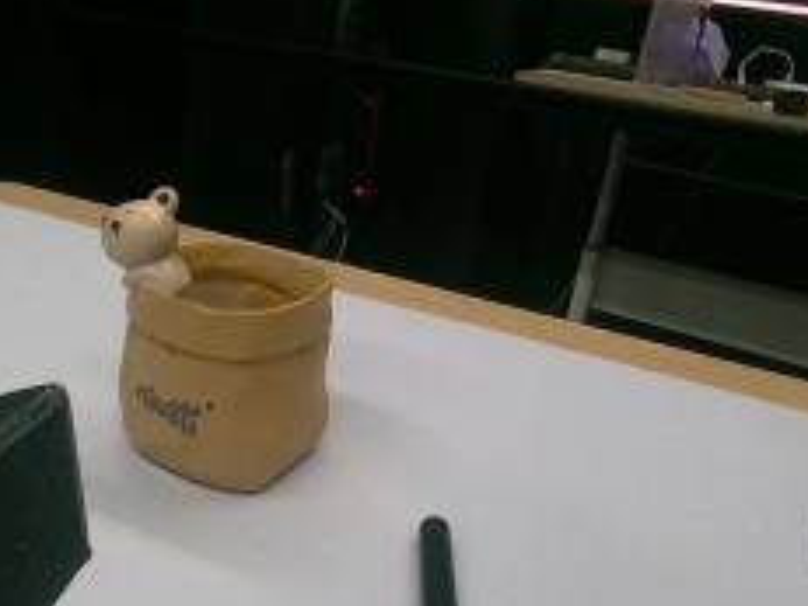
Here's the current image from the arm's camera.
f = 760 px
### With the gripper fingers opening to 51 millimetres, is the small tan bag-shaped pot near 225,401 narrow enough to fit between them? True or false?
False

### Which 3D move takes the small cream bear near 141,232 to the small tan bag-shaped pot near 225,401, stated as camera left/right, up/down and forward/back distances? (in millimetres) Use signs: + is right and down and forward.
+28, +59, +8

